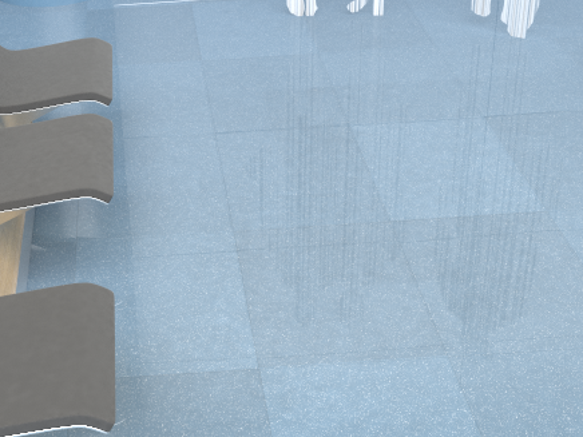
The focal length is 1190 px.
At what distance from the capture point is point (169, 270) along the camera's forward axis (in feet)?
11.5

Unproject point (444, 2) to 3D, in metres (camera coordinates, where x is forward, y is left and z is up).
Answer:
(5.60, -0.69, 0.99)

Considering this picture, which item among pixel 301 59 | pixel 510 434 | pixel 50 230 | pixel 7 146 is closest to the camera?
pixel 510 434

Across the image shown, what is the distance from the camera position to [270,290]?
3407mm

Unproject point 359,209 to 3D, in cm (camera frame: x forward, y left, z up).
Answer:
(384, -21, 3)

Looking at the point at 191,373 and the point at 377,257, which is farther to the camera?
the point at 377,257

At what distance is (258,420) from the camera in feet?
9.46

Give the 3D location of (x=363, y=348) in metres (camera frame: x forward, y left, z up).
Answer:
(3.16, -0.19, -0.34)

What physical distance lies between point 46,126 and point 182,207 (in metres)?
0.59

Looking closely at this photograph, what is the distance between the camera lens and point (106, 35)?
5.28m

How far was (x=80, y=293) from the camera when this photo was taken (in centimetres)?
262

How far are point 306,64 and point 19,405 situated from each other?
2.90 meters

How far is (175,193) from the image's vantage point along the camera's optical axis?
12.9ft

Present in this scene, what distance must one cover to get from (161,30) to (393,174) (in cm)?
172

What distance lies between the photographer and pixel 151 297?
3373 mm

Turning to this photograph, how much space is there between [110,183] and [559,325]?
4.14 ft

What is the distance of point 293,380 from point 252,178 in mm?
1152

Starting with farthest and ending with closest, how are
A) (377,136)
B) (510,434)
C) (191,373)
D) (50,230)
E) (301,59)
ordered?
(301,59)
(377,136)
(50,230)
(191,373)
(510,434)

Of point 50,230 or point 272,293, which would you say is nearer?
point 272,293

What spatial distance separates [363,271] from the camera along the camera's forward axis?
3502 millimetres

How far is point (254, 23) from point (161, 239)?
1976 millimetres

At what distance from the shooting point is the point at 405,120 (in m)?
4.44
